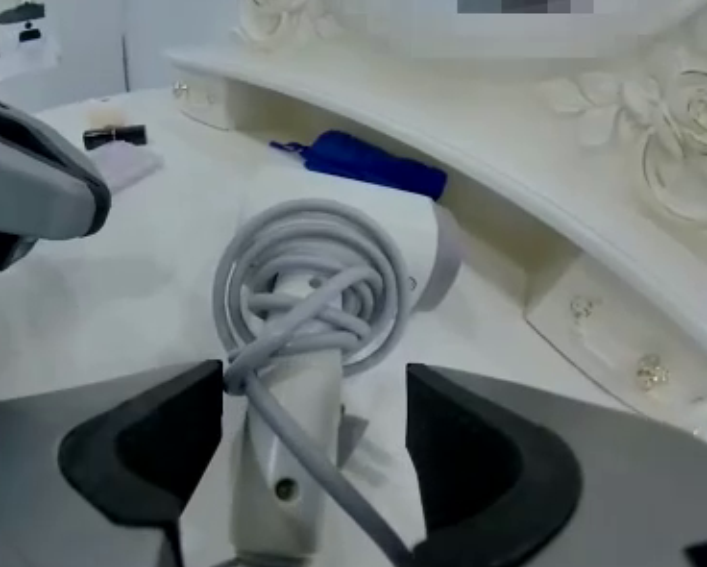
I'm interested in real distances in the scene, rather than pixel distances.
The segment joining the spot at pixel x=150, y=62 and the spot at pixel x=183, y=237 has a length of 94 cm.
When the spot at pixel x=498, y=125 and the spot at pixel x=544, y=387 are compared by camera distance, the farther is the spot at pixel x=498, y=125.
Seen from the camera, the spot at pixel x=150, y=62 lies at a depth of 62 cm.
